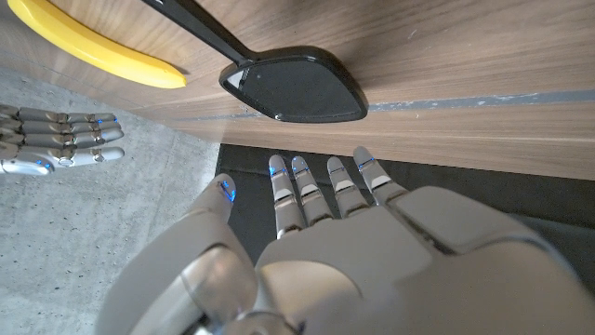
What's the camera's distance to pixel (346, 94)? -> It's roughly 0.236m from the lens.
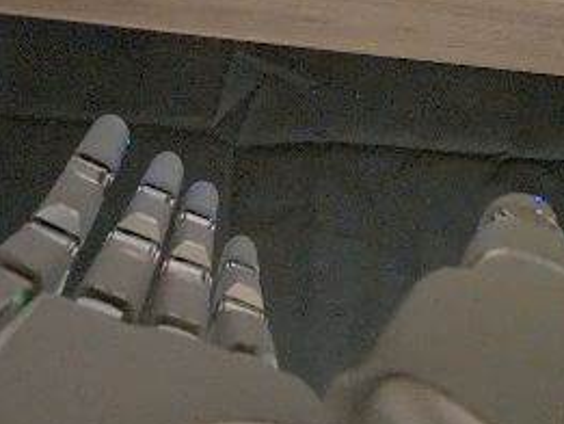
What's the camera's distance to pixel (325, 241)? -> It's roughly 0.532m from the lens.
